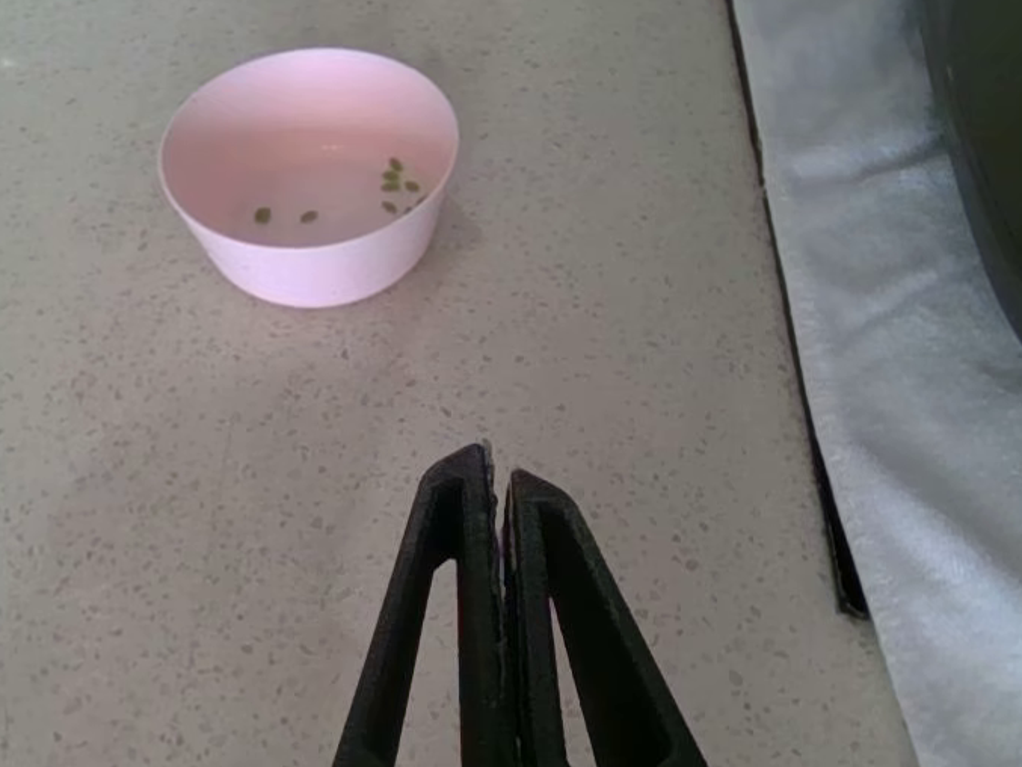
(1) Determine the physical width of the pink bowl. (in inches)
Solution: 5 inches
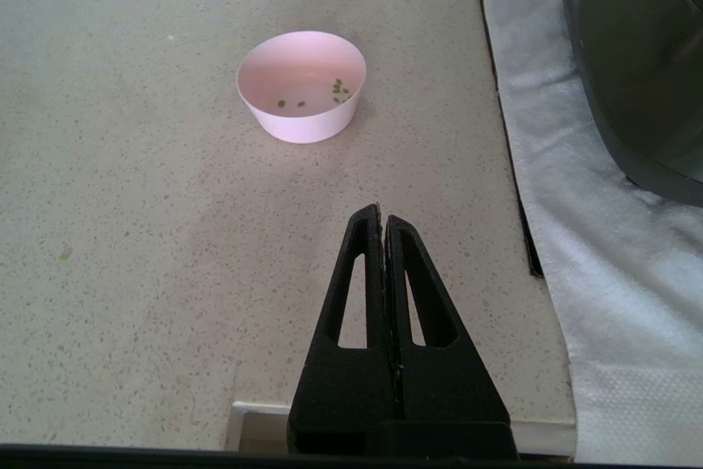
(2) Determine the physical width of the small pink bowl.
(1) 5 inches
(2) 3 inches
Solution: 1
